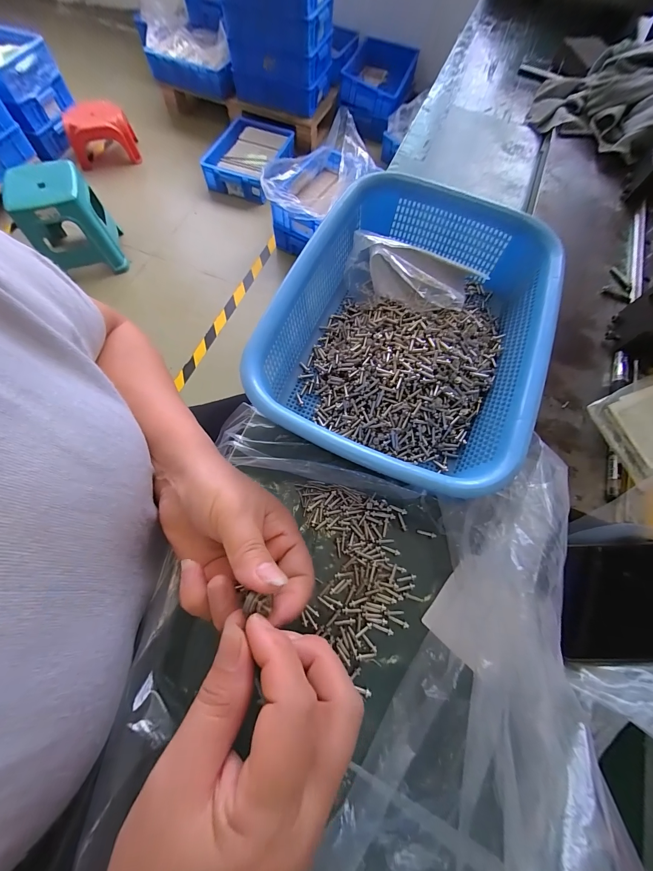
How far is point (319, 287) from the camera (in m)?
0.25
